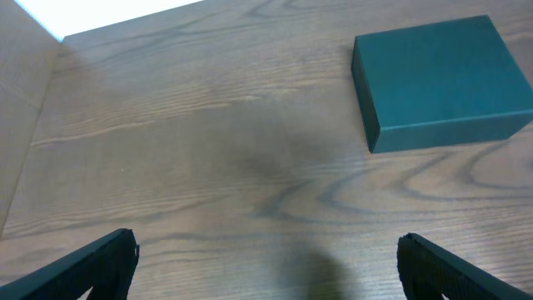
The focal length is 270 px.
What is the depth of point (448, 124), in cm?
35.7
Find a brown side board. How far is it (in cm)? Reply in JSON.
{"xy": [21, 99], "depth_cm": 58.2}
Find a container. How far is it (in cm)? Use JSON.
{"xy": [441, 79], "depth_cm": 37.7}
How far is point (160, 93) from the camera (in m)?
0.577
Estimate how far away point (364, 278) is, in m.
0.365
